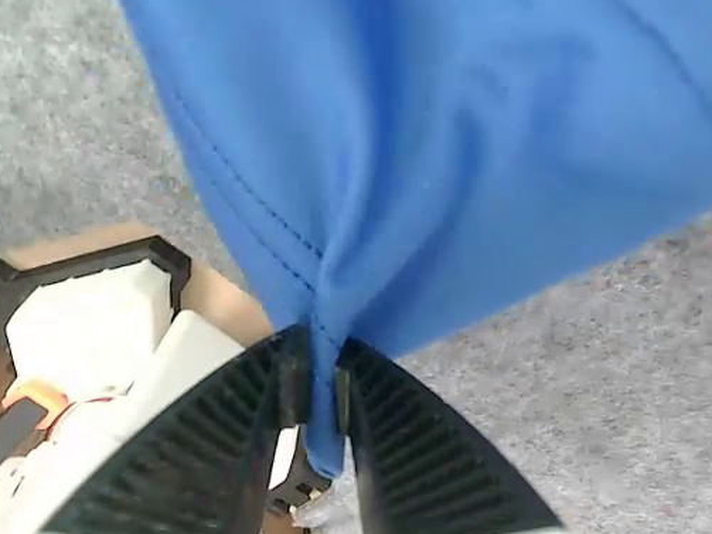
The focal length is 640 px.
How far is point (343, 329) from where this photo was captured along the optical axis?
6.04 inches

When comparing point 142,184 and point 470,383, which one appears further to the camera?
point 470,383

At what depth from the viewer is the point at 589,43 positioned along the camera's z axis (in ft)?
0.441

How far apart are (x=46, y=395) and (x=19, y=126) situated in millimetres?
95

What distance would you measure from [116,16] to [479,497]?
142 millimetres

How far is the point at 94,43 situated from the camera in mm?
166

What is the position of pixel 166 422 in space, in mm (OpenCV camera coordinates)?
(-30, 24, 101)

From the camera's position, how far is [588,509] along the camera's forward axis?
24.5cm

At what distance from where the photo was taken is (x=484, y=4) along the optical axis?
133 mm

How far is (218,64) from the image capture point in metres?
0.139

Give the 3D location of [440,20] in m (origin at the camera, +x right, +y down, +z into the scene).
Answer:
(0.018, -0.053, 0.135)

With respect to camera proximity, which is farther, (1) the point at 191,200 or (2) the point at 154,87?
(1) the point at 191,200

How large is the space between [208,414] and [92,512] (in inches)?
0.97

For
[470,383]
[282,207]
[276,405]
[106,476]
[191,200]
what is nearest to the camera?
[106,476]

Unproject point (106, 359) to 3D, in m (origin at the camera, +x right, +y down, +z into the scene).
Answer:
(-0.082, 0.030, 0.213)

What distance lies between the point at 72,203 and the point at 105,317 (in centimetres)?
3.7

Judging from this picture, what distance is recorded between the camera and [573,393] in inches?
8.25

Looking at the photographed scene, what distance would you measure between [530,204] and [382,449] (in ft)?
0.264

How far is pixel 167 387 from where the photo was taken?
0.198m

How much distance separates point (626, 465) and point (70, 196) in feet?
0.678

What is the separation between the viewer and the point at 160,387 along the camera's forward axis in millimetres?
197

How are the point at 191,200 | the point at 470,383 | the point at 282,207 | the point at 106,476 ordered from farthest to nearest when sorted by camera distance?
the point at 470,383 > the point at 191,200 > the point at 282,207 > the point at 106,476

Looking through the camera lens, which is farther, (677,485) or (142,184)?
(677,485)
